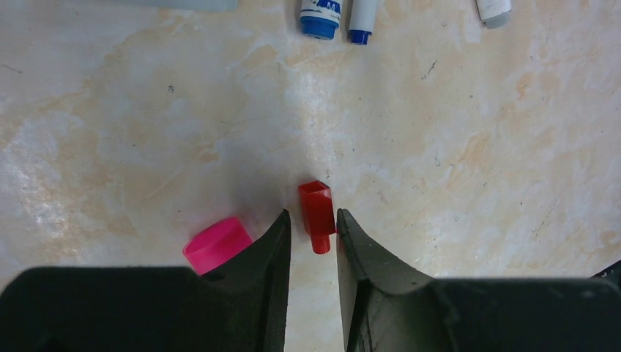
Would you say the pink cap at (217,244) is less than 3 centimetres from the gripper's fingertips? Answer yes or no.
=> No.
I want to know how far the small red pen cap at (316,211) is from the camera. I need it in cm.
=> About 14.6 centimetres.
